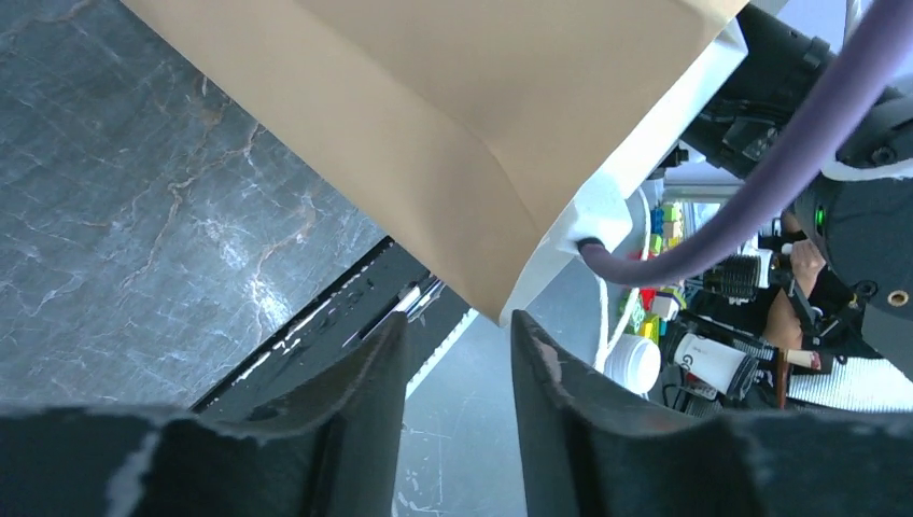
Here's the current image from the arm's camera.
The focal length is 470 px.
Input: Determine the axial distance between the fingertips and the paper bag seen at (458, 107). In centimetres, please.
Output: Looks like 2.5 centimetres.
